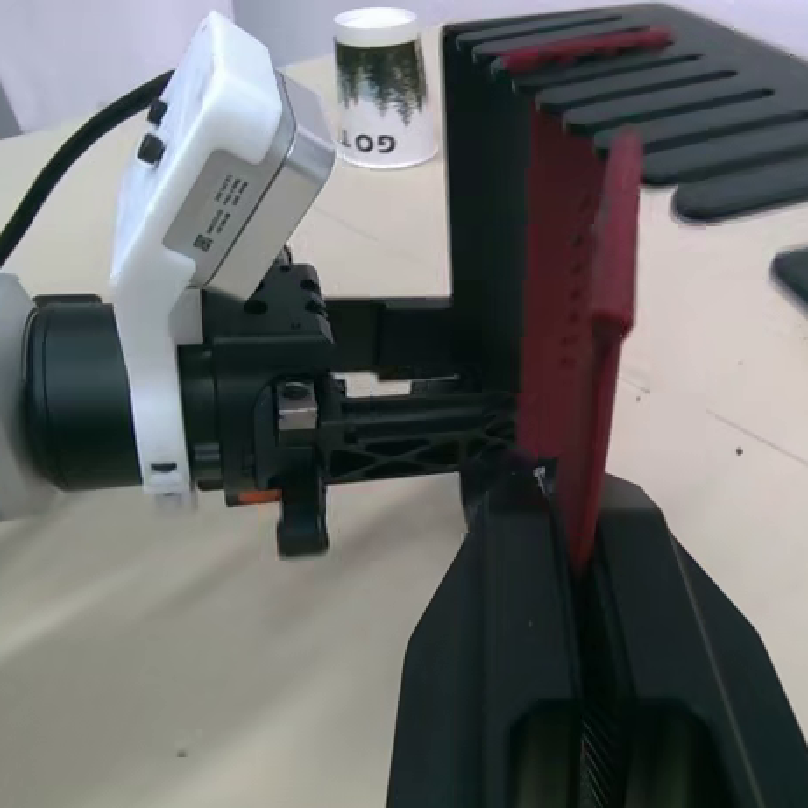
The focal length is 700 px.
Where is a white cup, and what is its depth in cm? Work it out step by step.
Pixel: (386, 130)
Edge pixels: (339, 88), (427, 86)
Apparent span = √((427 − 339)² + (88 − 86)²) = 88 px
Physical span ≈ 6.2 cm
Distance = focal length × physical span / apparent span = 700 × 6.2 / 88 = 49.3 cm
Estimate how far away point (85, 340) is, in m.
0.149
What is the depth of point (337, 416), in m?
0.164
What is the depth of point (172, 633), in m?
0.222
